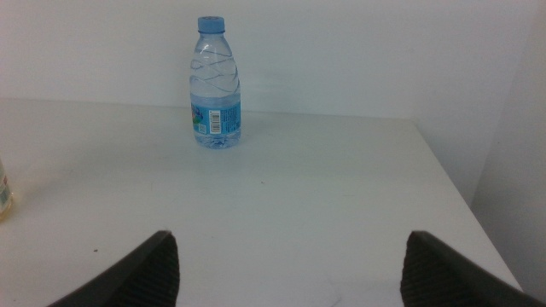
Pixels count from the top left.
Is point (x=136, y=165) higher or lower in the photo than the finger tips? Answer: Point (x=136, y=165) is higher in the photo.
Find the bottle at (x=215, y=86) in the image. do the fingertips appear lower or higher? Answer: In the image, the fingertips appear lower than the bottle at (x=215, y=86).
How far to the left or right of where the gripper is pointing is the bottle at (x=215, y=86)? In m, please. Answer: The arm's lateral step to align the jaws with the bottle at (x=215, y=86) is 0.080 m to the left.
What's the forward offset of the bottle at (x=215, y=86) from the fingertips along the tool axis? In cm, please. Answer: The forward distance from the fingertips along the gripper's pointing direction to the bottle at (x=215, y=86) is 38.3 cm.
